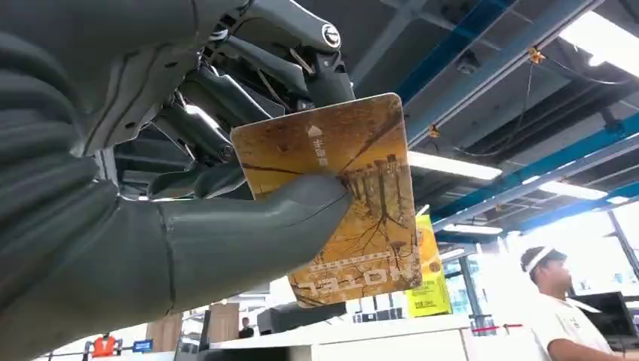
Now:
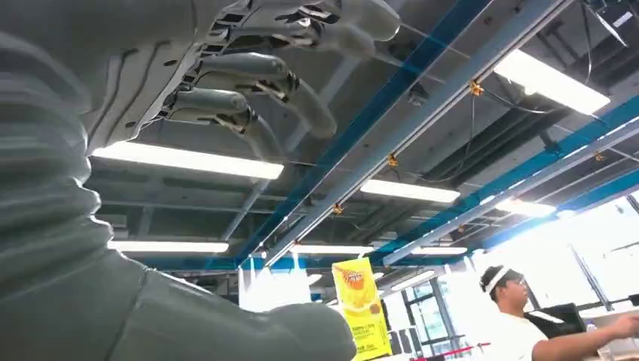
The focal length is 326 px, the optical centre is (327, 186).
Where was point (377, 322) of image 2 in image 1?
[437, 280]
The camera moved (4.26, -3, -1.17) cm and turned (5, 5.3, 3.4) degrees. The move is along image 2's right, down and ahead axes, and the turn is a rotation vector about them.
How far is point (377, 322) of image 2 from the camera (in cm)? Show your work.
In image 1: (437, 280)
Lens distortion: small
Corrected for the turn = (437, 280) rotated by (-5, -5.3, -3.4) degrees = (413, 303)
Disparity in x = 413 − 377 = 36 px
Pixels from centre = 413 − 327 = 86 px
Depth = (focal length × move right − pixels from centre × move ahead) ÷ disparity = (326 × 4.26 − 86 × (-1.17)) ÷ 36 = (1388.76 − (-100.62)) ÷ 36 = 1489.38 ÷ 36 = 41.4 cm
